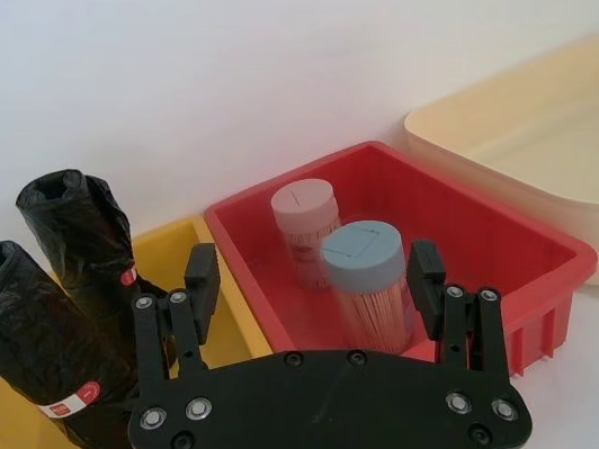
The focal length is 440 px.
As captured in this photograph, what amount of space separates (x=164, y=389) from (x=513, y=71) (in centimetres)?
54.3

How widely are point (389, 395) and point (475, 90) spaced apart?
471 millimetres

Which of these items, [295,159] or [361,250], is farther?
[295,159]

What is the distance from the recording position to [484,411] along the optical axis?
0.103 m

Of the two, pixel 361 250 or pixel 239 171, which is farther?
pixel 239 171

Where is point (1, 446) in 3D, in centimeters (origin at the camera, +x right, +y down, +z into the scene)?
(-18.7, 13.9, 27.8)

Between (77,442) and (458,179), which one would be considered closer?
(77,442)

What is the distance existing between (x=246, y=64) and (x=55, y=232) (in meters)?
0.202

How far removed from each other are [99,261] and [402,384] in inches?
8.87

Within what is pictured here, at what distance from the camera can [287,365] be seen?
115 mm

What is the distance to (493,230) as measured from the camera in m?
0.307

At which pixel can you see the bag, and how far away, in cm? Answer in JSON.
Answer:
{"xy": [8, 319], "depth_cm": 18.2}

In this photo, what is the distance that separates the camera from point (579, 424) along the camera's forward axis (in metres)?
0.249

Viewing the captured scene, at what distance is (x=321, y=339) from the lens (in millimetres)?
347

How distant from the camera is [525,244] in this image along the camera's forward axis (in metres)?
0.283

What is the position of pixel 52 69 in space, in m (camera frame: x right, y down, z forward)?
(-0.172, -0.108, 0.304)

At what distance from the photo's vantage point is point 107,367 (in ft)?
0.742

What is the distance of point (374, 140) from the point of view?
17.88 inches
